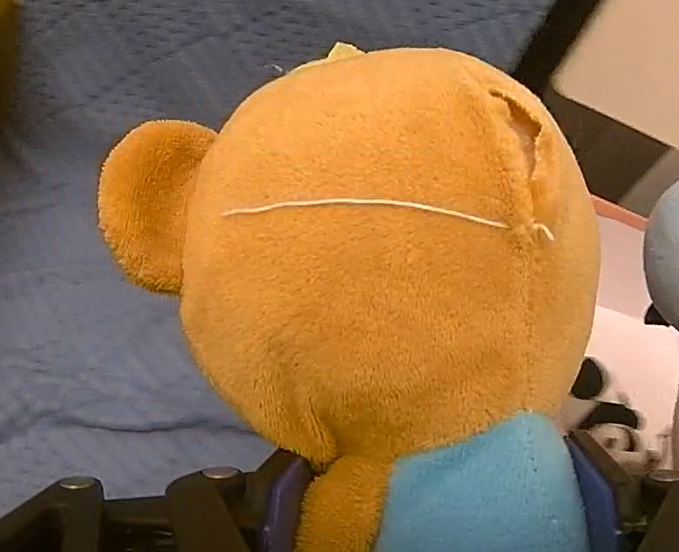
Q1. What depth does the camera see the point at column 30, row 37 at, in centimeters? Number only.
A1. 42.6

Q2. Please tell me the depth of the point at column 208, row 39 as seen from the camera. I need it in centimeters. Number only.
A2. 44.1

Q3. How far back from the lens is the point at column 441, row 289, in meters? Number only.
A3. 0.115

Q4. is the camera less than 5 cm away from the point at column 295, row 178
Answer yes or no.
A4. no

